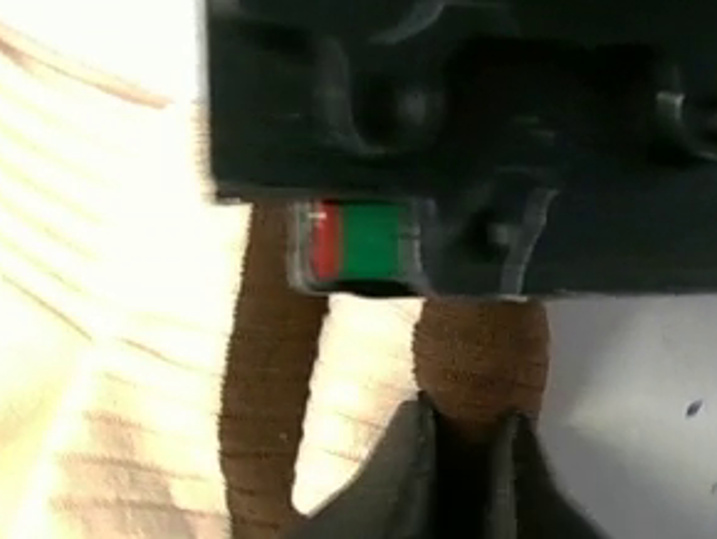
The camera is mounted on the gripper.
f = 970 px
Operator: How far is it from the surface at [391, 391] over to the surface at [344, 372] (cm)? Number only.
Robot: 0.9
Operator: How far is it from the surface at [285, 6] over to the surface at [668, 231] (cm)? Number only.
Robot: 2.8
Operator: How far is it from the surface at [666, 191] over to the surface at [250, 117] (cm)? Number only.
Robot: 2.7
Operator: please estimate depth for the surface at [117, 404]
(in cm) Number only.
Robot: 17.8
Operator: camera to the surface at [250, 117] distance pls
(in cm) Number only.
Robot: 5.8
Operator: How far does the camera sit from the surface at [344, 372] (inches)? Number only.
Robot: 6.0
